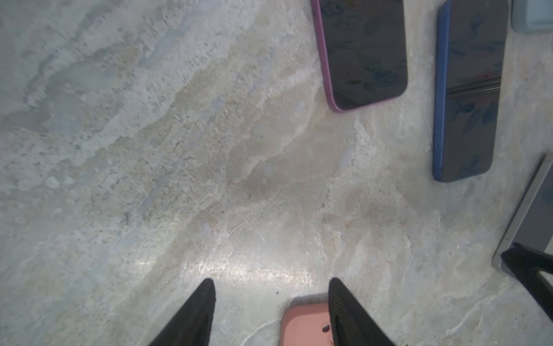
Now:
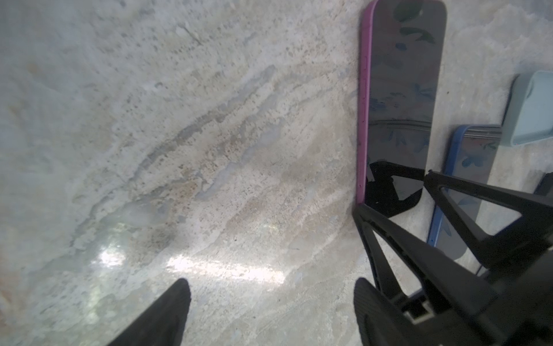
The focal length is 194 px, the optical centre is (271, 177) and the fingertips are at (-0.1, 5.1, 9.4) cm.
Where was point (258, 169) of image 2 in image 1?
[202, 38]
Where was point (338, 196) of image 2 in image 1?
[301, 78]
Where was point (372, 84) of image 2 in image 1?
out of view
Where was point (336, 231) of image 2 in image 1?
[306, 120]
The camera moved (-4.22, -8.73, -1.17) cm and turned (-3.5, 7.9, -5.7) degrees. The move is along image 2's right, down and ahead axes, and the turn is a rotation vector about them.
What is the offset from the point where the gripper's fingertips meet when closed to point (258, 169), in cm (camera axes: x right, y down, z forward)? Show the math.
Match in image 1: (202, 38)
Lens distortion: small
Corrected for the turn = (202, 38) rotated by (3.5, -7.9, 5.7) degrees = (182, 2)
Disparity in y = 2 − 169 = -167 px
Pixels from centre = 2 − 177 = -175 px
Depth = (focal length × move down − pixels from centre × move ahead) ÷ disparity = (194 × (-8.73) − (-175) × (-1.17)) ÷ (-167) = (-1693.62 − 204.75) ÷ (-167) = -1898.37 ÷ (-167) = 11.4 cm
Right of the camera = (x − centre x) × depth ÷ focal length = (258 − 271) × 11.4 ÷ 194 = -0.8 cm
Down from the camera = (y − centre y) × depth ÷ focal length = (169 − 177) × 11.4 ÷ 194 = -0.5 cm
From the fingertips = (right, down, depth) − fingertips = (-0.8, -0.5, 11.4) − (-0.1, 5.1, 9.4) = (-0.7, -5.6, 2.0) cm
Would closing now pinch that exact spot? no
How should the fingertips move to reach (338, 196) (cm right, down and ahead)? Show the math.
Match in image 1: (301, 78)
Lens distortion: small
Corrected for the turn = (301, 78) rotated by (3.5, -7.9, 5.7) degrees = (285, 67)
Disparity in y = 67 − 196 = -129 px
Pixels from centre = 67 − 177 = -110 px
Depth = (focal length × move down − pixels from centre × move ahead) ÷ disparity = (194 × (-8.73) − (-110) × (-1.17)) ÷ (-129) = (-1693.62 − 128.7) ÷ (-129) = -1822.32 ÷ (-129) = 14.1 cm
Right of the camera = (x − centre x) × depth ÷ focal length = (338 − 271) × 14.1 ÷ 194 = 4.9 cm
Down from the camera = (y − centre y) × depth ÷ focal length = (196 − 177) × 14.1 ÷ 194 = 1.4 cm
From the fingertips = (right, down, depth) − fingertips = (4.9, 1.4, 14.1) − (-0.1, 5.1, 9.4) = (5.0, -3.7, 4.7) cm
Would closing now pinch that exact spot? no
